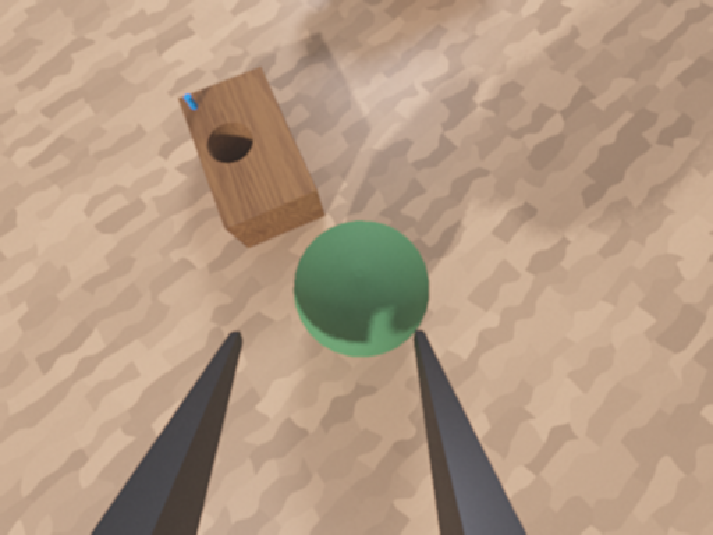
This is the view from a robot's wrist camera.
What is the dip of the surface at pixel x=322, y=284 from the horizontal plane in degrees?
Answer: 29
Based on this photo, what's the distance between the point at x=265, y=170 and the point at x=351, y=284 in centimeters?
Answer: 9.1
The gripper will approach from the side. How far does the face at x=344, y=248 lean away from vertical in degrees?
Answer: 67
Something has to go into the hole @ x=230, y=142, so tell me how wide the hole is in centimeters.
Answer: 2.6
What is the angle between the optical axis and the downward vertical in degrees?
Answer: 14
